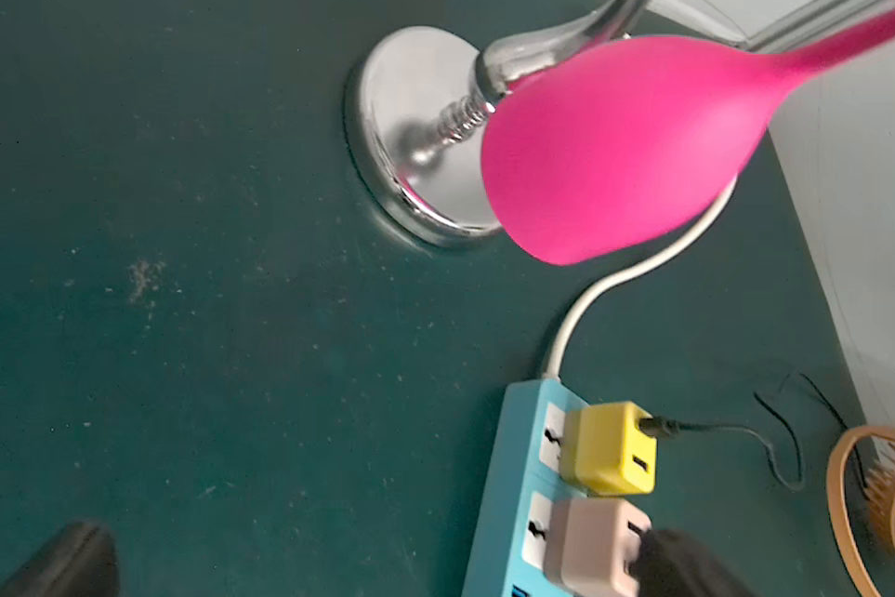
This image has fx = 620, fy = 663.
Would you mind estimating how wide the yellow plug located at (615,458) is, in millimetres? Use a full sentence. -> The yellow plug located at (615,458) is approximately 51 millimetres in width.
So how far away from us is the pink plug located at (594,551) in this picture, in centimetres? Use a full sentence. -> The pink plug located at (594,551) sits 31.6 centimetres from the camera.
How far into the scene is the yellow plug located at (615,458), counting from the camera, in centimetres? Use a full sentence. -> From the viewpoint of this photo, the yellow plug located at (615,458) is 33.6 centimetres away.
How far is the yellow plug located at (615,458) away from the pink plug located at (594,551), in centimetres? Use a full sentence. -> distance from the yellow plug located at (615,458) to the pink plug located at (594,551) is roughly 4.6 centimetres
